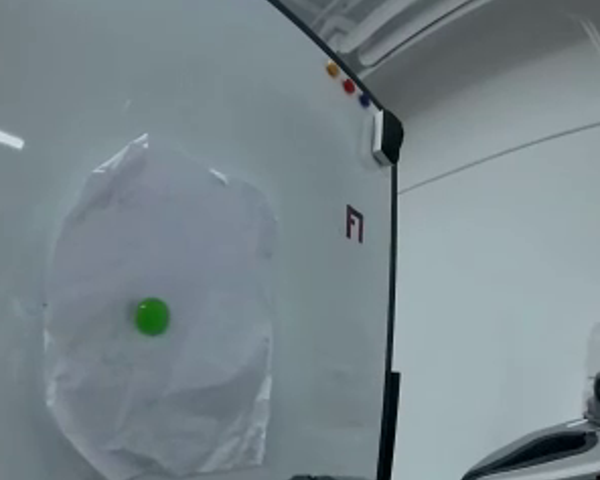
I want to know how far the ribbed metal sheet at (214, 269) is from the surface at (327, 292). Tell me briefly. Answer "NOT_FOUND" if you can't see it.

NOT_FOUND

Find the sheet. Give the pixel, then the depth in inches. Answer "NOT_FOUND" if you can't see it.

(161, 345), 10 in

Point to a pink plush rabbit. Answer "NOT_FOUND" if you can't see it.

NOT_FOUND

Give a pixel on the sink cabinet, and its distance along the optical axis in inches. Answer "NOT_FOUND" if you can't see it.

NOT_FOUND

